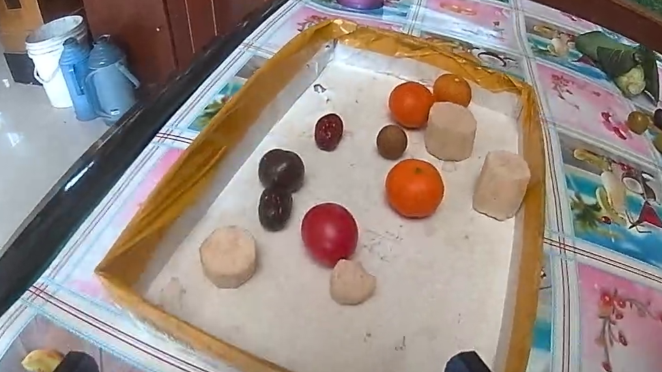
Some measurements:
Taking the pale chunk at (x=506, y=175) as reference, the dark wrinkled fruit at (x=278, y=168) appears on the left side in the photo.
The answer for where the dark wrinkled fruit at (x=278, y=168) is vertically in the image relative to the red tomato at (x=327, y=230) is up.
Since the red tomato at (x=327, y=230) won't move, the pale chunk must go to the left in the image to meet it.
